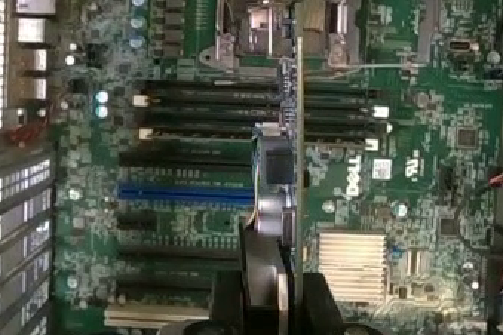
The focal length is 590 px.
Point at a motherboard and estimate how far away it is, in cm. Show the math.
Pixel: (169, 55)
Edge pixels: (58, 102), (501, 113)
Size in the image = sqrt((501 - 58)^2 + (113 - 102)^2) = 443 px
Real size: about 28.1 cm
Depth = focal length * real size / size in the image = 590 * 28.1 / 443 = 37.4 cm
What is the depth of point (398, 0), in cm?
36.5
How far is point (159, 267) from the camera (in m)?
0.380
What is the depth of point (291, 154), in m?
0.144
